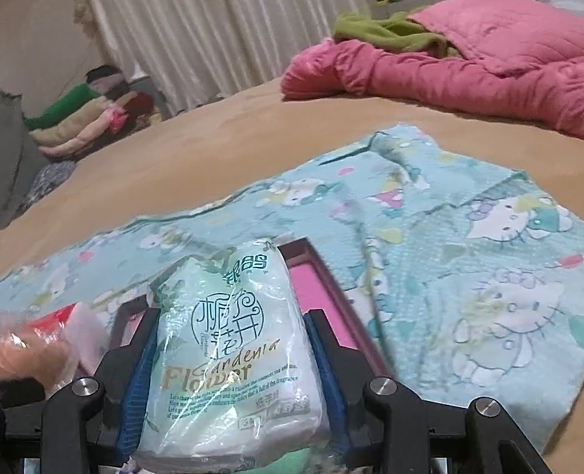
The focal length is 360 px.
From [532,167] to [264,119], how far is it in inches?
31.04

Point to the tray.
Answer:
(329,292)

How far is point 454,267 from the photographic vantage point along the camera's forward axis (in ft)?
1.032

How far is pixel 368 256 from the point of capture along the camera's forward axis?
13.31 inches

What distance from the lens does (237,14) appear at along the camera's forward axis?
2.437 metres

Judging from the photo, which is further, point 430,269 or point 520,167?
point 520,167

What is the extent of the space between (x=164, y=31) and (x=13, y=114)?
4.640ft

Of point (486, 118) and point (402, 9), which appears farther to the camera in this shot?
point (402, 9)

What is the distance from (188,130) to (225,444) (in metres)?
1.317

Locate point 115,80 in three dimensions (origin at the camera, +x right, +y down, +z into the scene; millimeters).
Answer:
(-1218, -1115, 2148)

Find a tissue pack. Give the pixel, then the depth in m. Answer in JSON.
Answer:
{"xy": [233, 356], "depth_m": 0.094}

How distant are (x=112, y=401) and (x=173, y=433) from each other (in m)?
0.020

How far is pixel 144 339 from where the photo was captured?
0.310 feet

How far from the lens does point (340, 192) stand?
51.1 centimetres

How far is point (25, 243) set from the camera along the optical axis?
0.763 meters

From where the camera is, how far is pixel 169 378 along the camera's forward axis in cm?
9.0

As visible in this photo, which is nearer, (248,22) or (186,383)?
(186,383)

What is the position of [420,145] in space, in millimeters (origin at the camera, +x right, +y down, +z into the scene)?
(202, -138, 519)

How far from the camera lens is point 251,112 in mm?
1172
